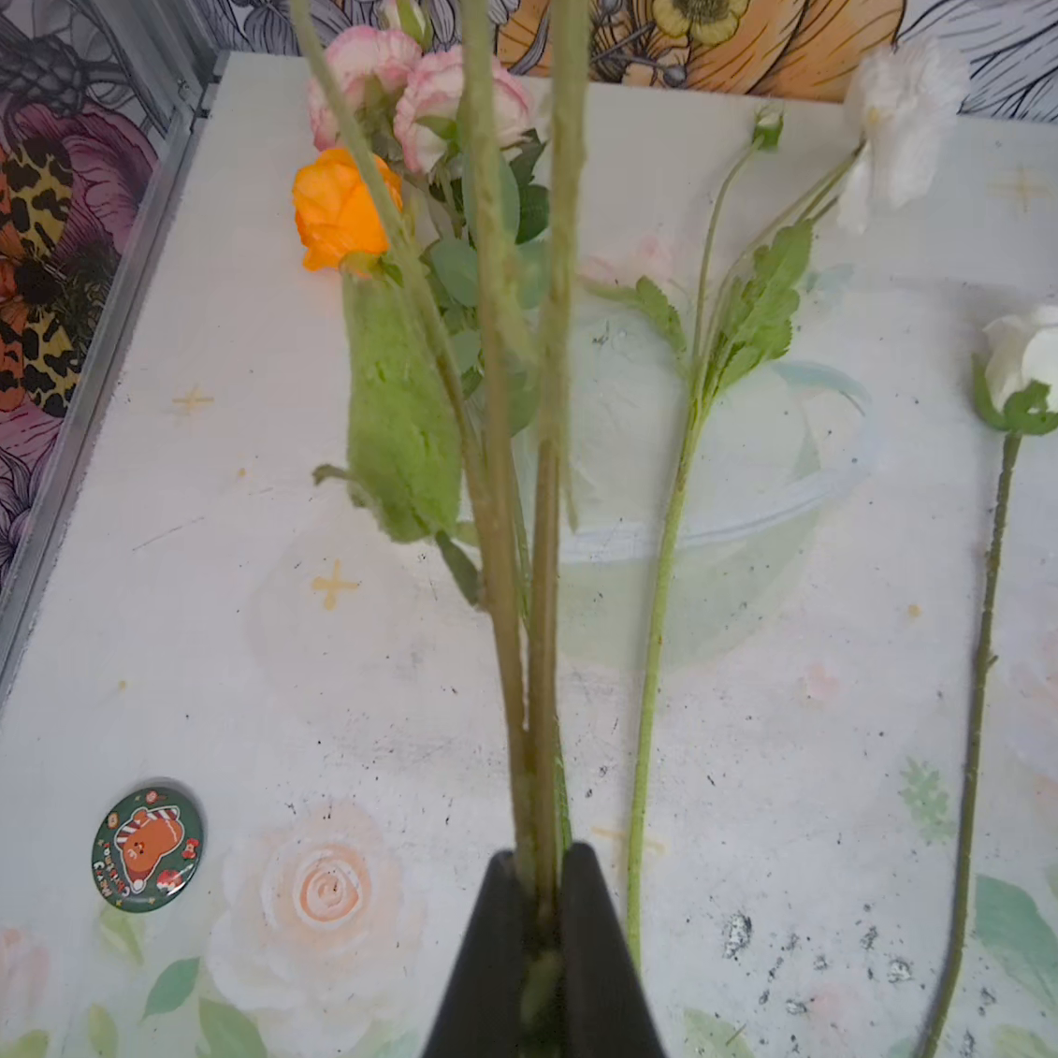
Input: Of the right or left border of the picture, which does the round green badge sit away from?
Output: right
Input: Assuming grippers parked at each side edge of the image and the closer one picks things up, will the left gripper pick up the round green badge?
Output: yes
